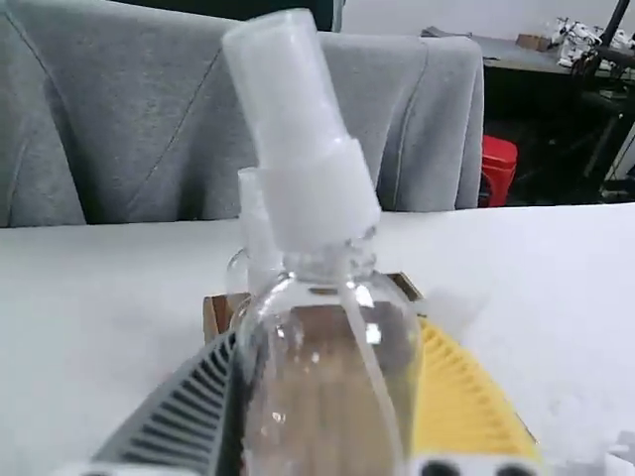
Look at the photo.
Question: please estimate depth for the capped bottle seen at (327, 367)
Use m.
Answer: 0.095 metres.

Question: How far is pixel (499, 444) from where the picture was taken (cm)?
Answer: 7.8 centimetres.

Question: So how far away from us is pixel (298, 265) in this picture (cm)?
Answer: 9.5 centimetres.

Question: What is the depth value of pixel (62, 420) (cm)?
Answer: 27.3 centimetres.

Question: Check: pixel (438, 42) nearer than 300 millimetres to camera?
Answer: No.

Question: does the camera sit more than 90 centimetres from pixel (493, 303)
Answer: No.

